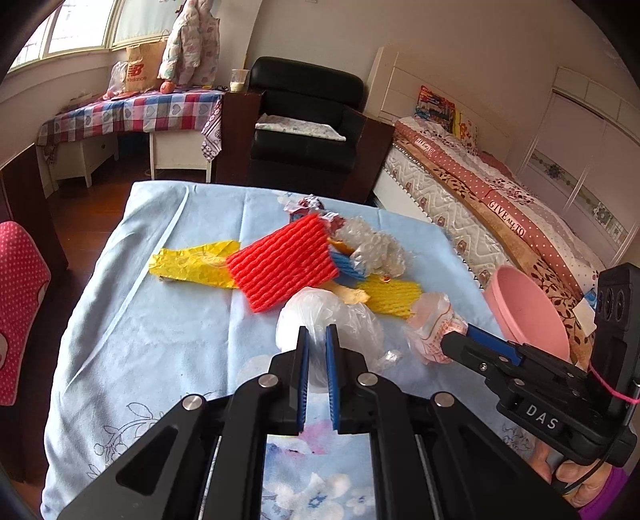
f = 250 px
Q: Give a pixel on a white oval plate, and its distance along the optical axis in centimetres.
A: I can't find the white oval plate in this picture.
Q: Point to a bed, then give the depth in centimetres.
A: (x=499, y=192), 72 centimeters
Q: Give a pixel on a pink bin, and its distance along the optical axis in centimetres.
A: (x=520, y=303), 39 centimeters
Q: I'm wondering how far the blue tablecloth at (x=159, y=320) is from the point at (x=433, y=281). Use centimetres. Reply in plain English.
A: Going straight from the point at (x=433, y=281) to the blue tablecloth at (x=159, y=320) covers 33 centimeters.
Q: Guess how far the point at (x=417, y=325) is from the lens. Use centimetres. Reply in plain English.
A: Along the camera's viewing axis, the point at (x=417, y=325) is 16 centimeters out.
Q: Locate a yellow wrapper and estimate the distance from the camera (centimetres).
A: (x=192, y=263), 21 centimeters
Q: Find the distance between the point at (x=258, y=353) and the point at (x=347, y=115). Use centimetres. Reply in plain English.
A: Taking depth into account, the point at (x=258, y=353) and the point at (x=347, y=115) are 160 centimeters apart.
